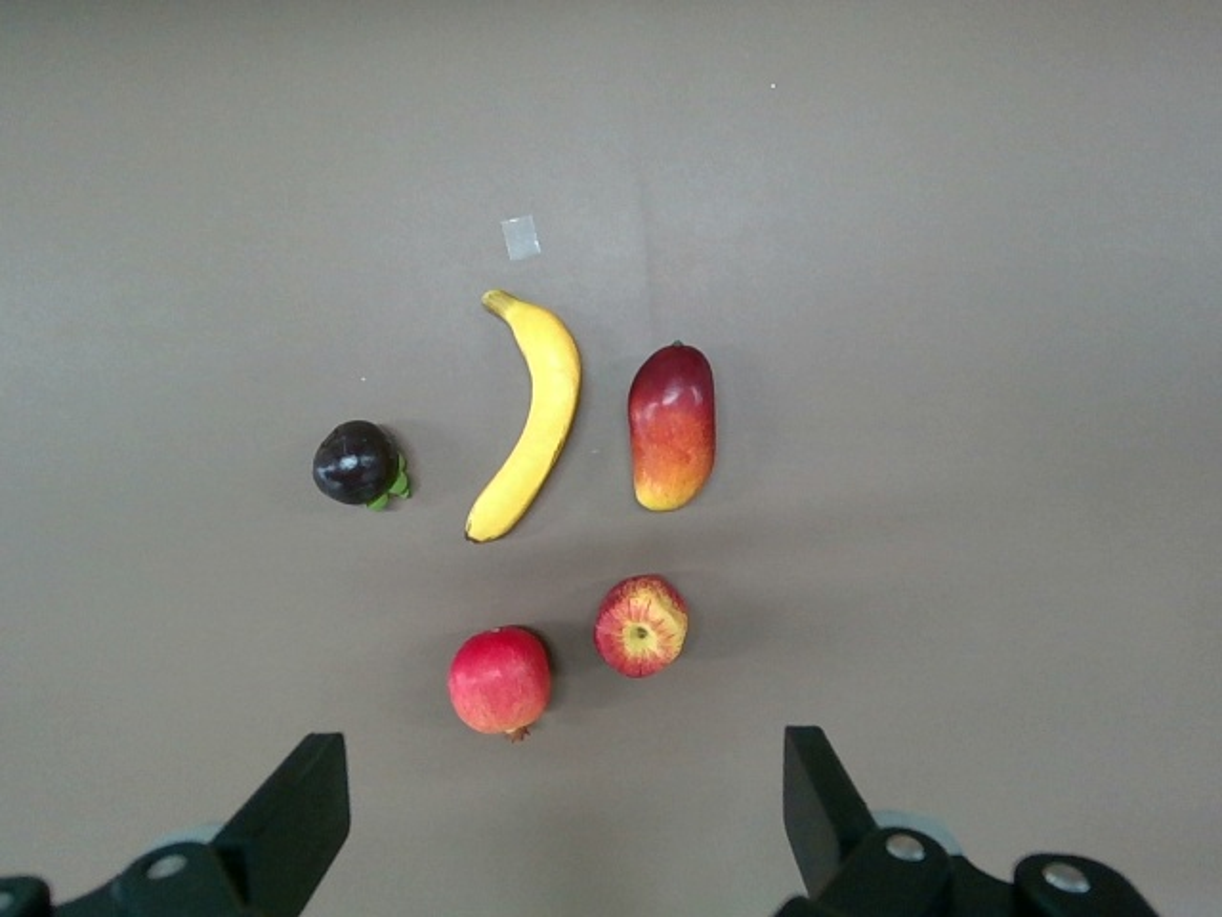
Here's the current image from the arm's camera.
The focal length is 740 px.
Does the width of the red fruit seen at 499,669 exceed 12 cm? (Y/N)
N
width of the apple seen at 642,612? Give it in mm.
67 mm
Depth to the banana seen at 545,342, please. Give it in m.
0.535 m
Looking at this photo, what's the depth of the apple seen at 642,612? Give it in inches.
21.1 in
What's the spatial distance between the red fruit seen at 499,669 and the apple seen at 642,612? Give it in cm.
11.3 cm
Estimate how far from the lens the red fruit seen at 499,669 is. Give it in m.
0.541 m
